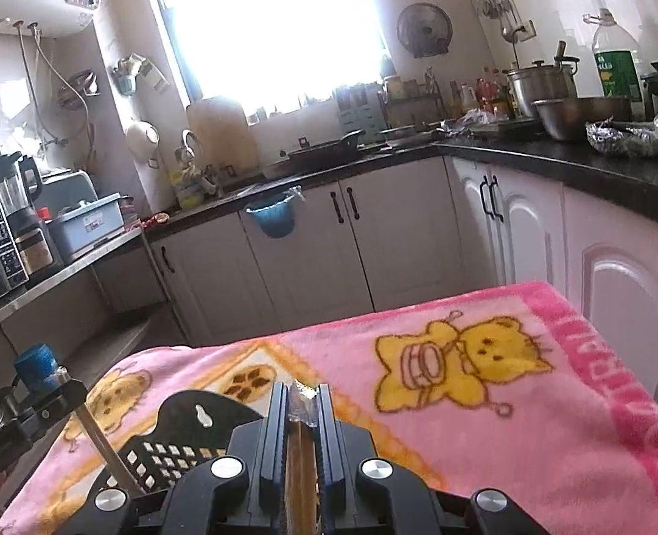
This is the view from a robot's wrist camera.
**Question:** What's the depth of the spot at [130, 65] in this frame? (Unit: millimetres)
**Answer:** about 1568mm

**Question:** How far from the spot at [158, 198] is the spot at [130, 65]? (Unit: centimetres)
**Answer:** about 77.6cm

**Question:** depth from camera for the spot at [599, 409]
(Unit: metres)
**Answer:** about 0.261m

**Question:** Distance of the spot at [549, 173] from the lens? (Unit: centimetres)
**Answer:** about 55.8cm

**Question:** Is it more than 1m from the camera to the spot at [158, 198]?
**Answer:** yep

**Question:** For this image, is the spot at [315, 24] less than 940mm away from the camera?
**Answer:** nope

